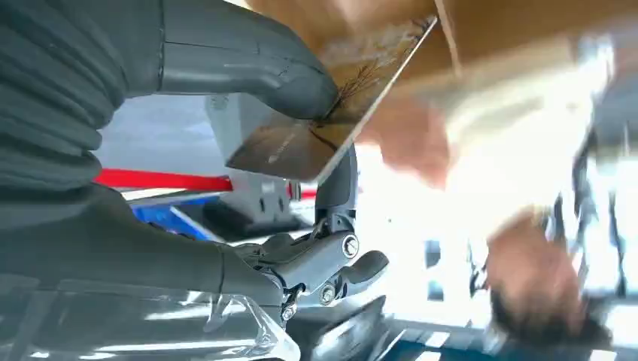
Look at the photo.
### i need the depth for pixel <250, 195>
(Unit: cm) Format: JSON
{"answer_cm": 113.9}

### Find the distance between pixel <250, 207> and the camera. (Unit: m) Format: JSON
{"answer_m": 1.128}

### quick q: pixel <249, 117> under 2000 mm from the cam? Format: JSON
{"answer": true}

